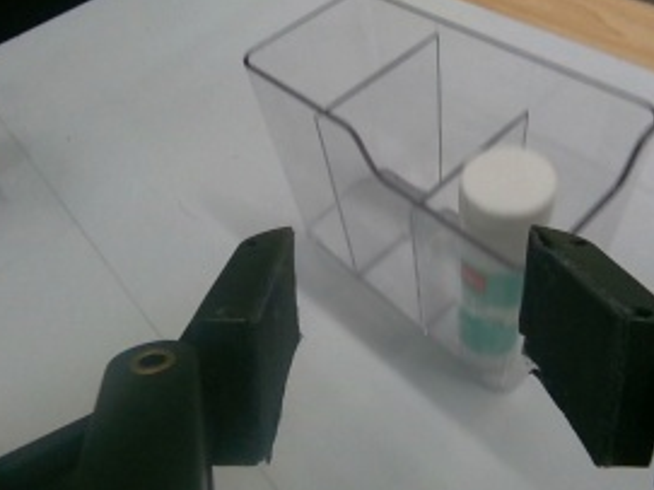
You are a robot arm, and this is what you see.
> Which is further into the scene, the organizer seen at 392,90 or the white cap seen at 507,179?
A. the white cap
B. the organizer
B
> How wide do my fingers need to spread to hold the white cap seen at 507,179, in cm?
2.5 cm
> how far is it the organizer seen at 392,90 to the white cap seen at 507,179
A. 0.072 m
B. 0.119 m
A
